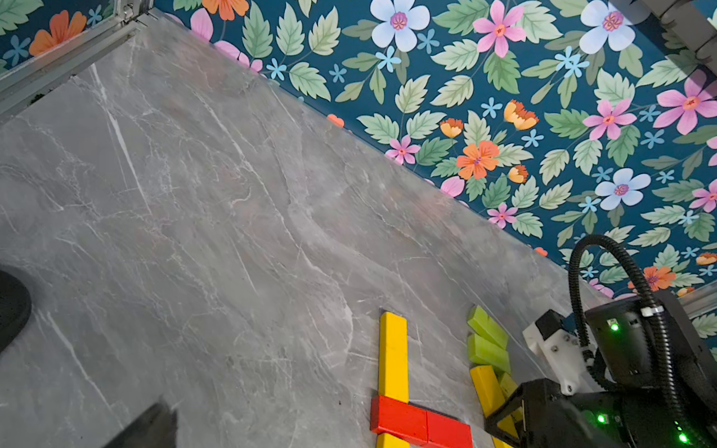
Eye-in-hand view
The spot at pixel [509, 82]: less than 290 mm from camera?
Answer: no
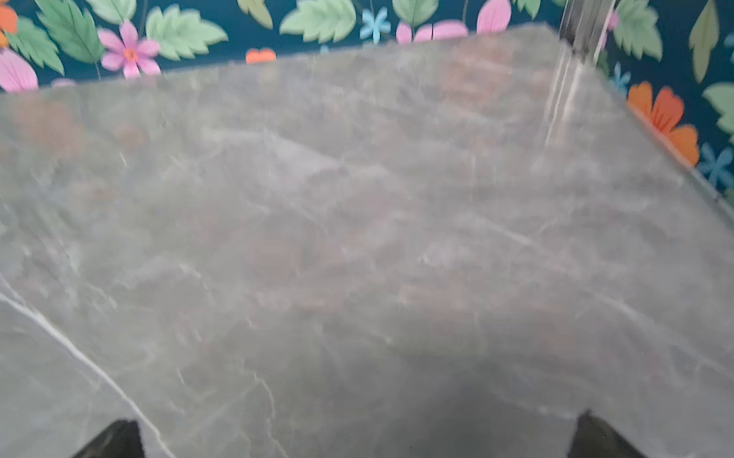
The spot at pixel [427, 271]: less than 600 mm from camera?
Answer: yes
